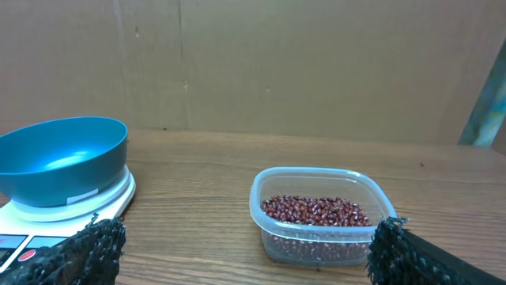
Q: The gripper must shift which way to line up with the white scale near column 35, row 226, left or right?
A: That's left.
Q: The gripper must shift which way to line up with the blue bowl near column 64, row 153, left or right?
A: That's left.
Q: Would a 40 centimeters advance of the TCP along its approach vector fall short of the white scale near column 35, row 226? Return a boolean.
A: False
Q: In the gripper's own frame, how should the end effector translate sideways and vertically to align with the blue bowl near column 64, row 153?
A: The alignment correction needed for the blue bowl near column 64, row 153 in the gripper's own frame is 0.297 meters left and 0.115 meters down.
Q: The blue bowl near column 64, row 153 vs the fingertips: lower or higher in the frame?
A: In the frame, the blue bowl near column 64, row 153 appears higher than the fingertips.
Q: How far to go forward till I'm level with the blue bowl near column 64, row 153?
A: 0.285 meters forward.
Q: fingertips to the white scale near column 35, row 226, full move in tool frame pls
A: Shift 0.261 meters left, 0.151 meters down and 0.163 meters forward.
